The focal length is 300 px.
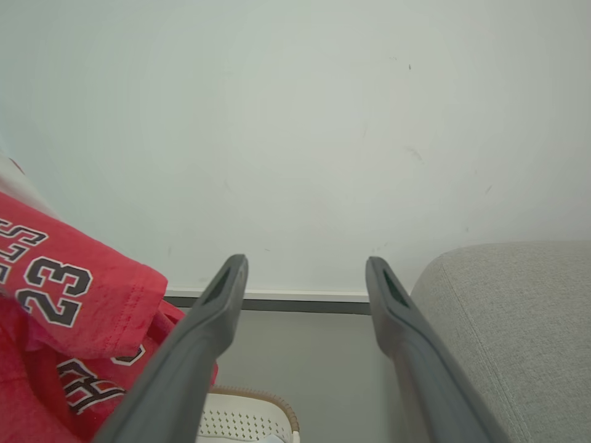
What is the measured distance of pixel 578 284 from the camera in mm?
295

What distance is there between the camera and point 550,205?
61.0 cm

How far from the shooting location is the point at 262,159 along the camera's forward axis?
2.270 feet

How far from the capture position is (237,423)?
47.7cm

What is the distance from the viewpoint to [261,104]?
646mm

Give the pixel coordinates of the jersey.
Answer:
(10,290)

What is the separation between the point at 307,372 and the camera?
651 mm

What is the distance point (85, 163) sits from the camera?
781mm

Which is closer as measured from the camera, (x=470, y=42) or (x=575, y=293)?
(x=575, y=293)

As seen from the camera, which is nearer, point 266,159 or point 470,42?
point 470,42

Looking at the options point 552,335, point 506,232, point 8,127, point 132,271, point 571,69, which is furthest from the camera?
point 8,127

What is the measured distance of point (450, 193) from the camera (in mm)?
641

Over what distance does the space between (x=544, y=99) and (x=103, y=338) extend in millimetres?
747

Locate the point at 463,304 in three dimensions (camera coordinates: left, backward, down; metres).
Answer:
(-0.198, -0.337, 0.097)

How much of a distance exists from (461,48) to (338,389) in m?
0.697

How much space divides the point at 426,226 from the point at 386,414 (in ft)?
1.329

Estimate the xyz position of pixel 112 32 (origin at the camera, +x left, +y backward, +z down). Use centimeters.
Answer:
(37.6, -64.6, -38.7)

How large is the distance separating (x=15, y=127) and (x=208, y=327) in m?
1.008
